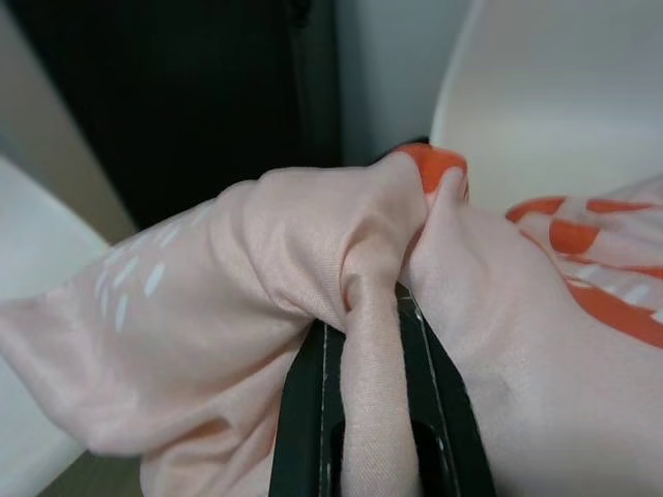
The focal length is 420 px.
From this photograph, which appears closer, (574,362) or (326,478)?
(326,478)

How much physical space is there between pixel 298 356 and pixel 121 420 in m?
0.076

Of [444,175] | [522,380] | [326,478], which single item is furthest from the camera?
[444,175]

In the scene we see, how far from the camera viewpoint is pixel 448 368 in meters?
0.080

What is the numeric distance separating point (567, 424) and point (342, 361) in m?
0.048

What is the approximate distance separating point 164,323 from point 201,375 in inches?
0.75

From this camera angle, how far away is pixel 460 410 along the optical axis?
0.231ft

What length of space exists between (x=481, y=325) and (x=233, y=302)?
58 millimetres

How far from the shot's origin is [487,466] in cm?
6.4

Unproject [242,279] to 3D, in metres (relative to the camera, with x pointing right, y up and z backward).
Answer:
(-0.021, -0.007, -0.098)

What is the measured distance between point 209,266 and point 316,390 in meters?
0.050

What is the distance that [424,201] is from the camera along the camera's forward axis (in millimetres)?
118

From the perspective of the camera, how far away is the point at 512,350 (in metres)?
0.092

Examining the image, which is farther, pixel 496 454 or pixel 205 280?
pixel 205 280

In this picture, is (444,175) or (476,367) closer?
(476,367)

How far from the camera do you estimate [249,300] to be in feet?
0.326

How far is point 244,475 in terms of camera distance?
0.370 ft

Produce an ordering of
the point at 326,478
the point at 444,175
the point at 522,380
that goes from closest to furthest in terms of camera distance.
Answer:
the point at 326,478, the point at 522,380, the point at 444,175

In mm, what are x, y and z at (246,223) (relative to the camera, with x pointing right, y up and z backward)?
(-22, 6, -105)

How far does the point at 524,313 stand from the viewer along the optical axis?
98 millimetres

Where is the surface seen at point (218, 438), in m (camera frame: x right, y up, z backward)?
(-0.032, -0.053, -0.117)

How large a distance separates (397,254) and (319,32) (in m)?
0.855

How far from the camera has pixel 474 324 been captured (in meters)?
0.095
